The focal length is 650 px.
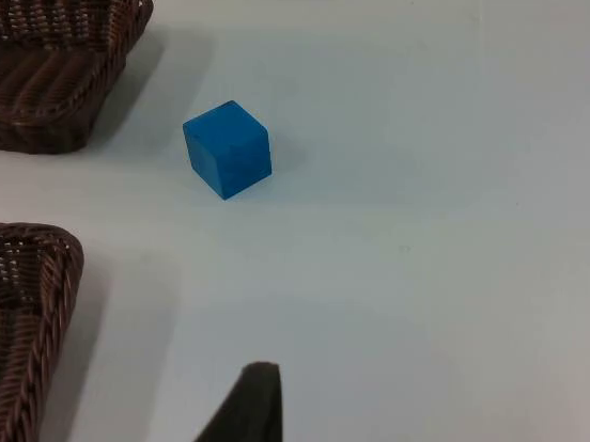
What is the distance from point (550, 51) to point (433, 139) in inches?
6.95

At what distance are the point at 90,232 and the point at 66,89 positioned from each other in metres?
0.168

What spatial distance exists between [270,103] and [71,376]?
301 millimetres

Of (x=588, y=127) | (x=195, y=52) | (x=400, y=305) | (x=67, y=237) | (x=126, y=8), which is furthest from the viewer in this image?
(x=195, y=52)

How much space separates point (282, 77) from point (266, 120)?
0.063 m

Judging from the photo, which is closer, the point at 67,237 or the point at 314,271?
the point at 67,237

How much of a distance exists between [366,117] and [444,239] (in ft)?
0.499

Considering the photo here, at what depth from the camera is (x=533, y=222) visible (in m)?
0.495

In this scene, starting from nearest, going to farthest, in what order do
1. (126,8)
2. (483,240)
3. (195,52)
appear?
1. (483,240)
2. (126,8)
3. (195,52)

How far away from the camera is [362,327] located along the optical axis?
442 millimetres

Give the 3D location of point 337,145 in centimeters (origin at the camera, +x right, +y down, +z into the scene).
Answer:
(3.7, -6.5, 56.3)

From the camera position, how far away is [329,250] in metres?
0.487

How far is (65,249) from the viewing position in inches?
16.17

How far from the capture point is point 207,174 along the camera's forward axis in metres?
0.525

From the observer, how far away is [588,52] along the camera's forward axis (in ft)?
2.075

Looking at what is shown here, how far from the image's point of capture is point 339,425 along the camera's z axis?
397mm

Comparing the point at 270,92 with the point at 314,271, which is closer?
the point at 314,271

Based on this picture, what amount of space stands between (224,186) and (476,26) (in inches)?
13.14

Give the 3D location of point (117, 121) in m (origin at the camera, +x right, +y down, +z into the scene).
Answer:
(-0.161, -0.091, 0.598)

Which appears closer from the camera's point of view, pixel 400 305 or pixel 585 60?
pixel 400 305

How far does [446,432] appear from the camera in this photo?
39.0cm

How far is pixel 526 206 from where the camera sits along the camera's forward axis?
0.507m

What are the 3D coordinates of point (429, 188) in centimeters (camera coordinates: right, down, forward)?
(10.8, -2.6, 52.5)
